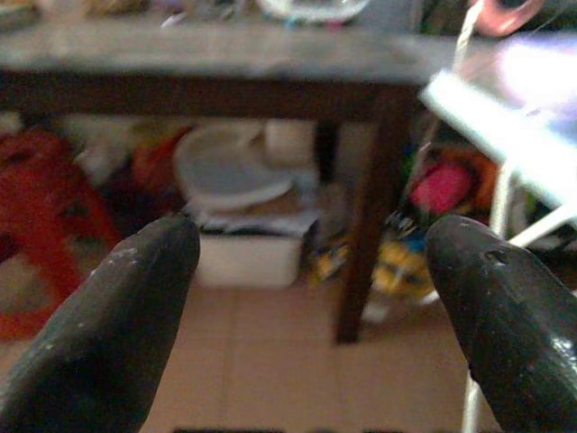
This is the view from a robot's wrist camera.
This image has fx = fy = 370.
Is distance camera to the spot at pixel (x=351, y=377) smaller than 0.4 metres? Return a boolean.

False

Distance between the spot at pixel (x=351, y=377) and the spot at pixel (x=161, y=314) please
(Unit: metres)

0.886 metres.

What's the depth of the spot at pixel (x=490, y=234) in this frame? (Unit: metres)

0.086 metres.

